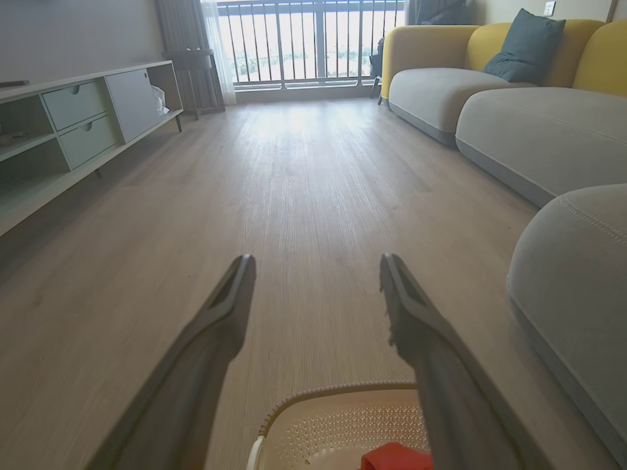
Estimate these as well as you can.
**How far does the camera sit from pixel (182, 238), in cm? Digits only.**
113.2

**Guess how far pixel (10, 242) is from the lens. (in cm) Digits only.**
117.9

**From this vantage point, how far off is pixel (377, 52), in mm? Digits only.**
2879

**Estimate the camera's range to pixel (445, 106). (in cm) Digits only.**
162.5

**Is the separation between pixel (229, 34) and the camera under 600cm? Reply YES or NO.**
YES

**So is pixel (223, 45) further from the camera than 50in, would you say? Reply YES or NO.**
YES

